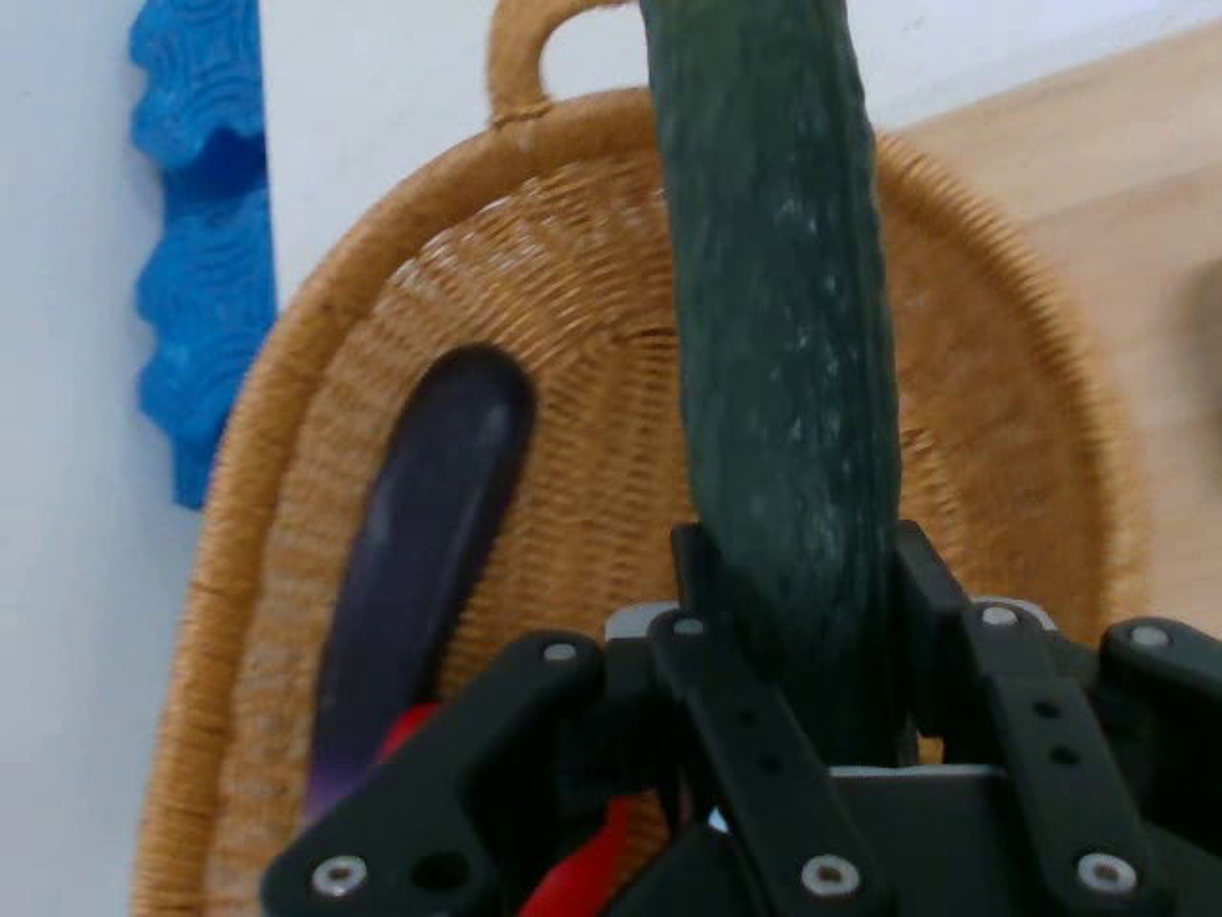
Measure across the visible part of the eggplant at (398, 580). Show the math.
True span ≈ 3.8 cm
Endpoints: (349, 561), (464, 606)
Span in the image = √((464 − 349)² + (606 − 561)²) = 123 px
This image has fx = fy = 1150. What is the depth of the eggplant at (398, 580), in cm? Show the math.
Distance = focal length × true span / span in the image = 1150 × 3.8 / 123 = 35.5 cm
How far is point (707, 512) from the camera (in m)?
0.172
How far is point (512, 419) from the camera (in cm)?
35.7
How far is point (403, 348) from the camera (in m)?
0.362
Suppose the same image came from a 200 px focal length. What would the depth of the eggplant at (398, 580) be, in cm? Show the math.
Distance = focal length × true span / span in the image = 200 × 3.8 / 123 = 6.2 cm
